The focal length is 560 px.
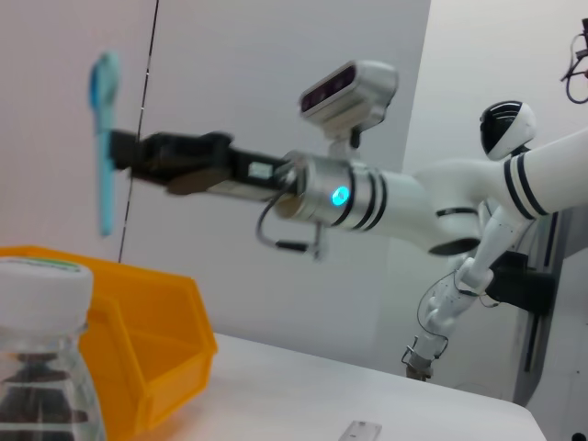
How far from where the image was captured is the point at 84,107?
2.342 feet

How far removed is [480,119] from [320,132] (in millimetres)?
1383

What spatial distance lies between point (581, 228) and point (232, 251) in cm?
140.2

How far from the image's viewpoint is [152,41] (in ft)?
2.756

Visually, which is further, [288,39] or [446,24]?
[446,24]

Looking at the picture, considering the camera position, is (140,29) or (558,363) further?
(558,363)

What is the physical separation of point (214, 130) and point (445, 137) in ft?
5.225

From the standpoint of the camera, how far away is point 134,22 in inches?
31.14

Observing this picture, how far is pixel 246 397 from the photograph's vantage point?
583mm

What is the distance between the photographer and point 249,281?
2.720 ft

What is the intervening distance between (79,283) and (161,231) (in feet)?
2.255

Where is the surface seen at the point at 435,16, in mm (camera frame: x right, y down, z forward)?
(582, -818, 2237)

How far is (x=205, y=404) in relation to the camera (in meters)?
0.549

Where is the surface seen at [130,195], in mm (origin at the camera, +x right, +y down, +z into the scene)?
(-241, -43, 857)

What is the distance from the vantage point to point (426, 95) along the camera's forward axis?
7.330 ft

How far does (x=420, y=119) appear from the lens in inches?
88.13

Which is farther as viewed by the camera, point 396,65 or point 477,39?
point 477,39
